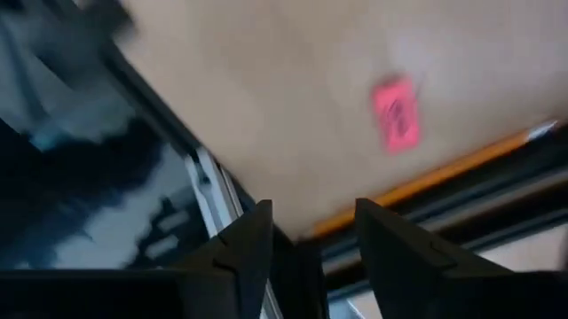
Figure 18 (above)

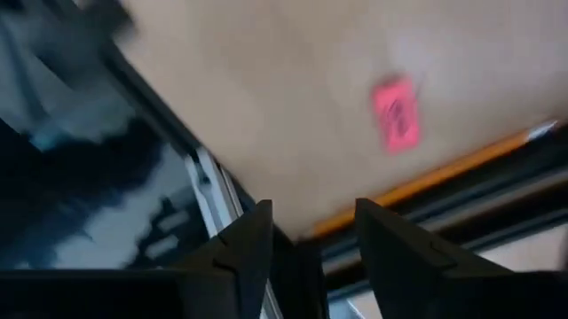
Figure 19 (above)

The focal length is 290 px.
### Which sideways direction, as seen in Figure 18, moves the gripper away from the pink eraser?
left

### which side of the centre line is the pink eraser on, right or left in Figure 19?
right

